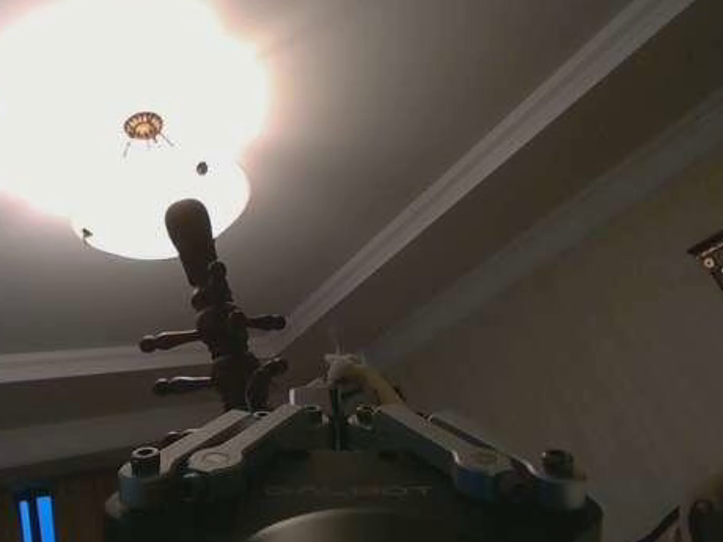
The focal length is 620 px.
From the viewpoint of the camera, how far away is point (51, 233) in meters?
2.38

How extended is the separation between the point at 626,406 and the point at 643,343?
1.242ft

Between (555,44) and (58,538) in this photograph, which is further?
(58,538)

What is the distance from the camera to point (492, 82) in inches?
104.04

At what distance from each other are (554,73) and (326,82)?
1128 millimetres

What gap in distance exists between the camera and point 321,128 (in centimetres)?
244.7

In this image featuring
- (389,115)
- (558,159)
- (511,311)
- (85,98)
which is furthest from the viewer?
(511,311)

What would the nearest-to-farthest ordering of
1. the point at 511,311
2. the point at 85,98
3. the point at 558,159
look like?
the point at 85,98
the point at 558,159
the point at 511,311

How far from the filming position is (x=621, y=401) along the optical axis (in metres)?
3.69

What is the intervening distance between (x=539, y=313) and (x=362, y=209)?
1525 mm

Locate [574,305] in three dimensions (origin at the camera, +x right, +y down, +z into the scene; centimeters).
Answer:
(128.4, 20.9, 387.9)

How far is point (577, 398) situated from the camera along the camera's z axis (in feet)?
12.69

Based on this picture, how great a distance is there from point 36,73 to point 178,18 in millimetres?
435

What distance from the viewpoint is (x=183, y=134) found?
210.6cm

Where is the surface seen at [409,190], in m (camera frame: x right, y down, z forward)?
(0.241, -0.415, 3.207)

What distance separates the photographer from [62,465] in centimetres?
409.7

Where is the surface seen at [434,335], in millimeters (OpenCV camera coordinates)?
(532, 478, 4660)

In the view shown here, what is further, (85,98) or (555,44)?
(555,44)

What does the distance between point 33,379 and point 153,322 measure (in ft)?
2.38

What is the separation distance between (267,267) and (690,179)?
7.576 feet

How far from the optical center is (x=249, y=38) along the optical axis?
6.110 ft

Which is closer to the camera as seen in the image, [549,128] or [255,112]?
[255,112]

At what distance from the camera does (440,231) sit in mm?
3495
